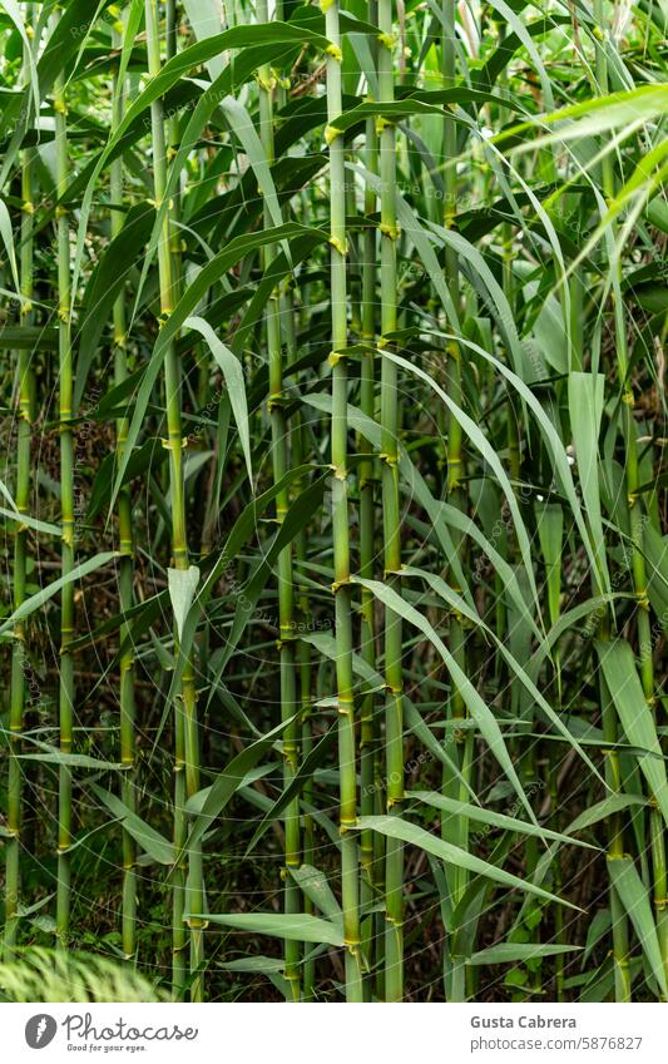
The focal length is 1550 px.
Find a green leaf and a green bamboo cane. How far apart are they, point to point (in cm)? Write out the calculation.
Green leaf: at (458, 679), depth ≈ 225.2 cm
Green bamboo cane: at (125, 578), depth ≈ 277.3 cm
Gap in the image plane ≈ 56.9 cm
Depth gap = 277.3 − 225.2 = 52.1 cm
Distance = √(gap in the image plane² + depth gap²) = √(56.9² + 52.1²) = 77.1 cm
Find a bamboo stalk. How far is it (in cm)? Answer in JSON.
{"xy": [372, 542], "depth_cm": 268.5}
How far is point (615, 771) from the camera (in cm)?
263.1
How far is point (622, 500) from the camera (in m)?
2.677
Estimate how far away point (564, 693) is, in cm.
301.1
